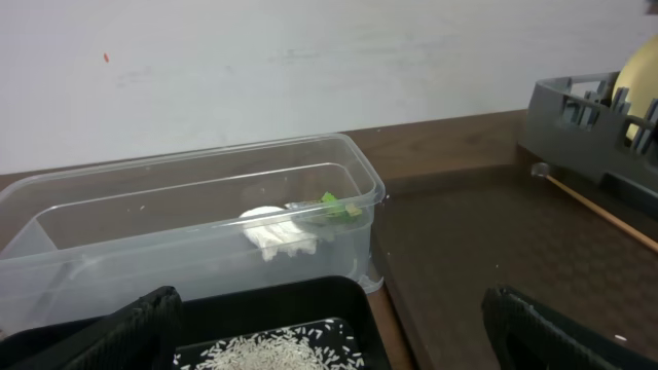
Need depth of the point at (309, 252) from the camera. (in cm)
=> 27.5 centimetres
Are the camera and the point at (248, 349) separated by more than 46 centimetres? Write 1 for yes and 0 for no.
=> 0
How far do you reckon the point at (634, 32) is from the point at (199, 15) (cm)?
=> 80.4 centimetres
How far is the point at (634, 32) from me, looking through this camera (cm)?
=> 64.7 centimetres
